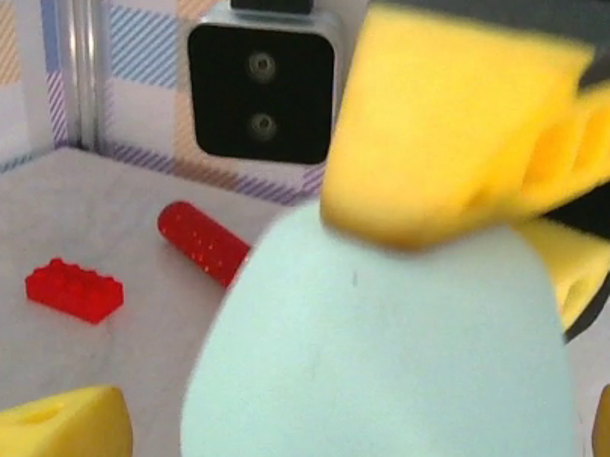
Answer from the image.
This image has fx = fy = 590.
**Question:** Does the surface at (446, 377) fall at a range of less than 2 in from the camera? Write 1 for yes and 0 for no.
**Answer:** 0

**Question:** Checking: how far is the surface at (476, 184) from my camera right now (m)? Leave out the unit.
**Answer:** 0.07

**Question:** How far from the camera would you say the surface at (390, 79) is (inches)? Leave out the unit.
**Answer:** 3

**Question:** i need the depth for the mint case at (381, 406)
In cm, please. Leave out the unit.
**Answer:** 6

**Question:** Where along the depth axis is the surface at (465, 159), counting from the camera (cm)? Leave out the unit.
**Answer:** 7

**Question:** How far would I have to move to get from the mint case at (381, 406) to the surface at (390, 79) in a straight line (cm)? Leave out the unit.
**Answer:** 4

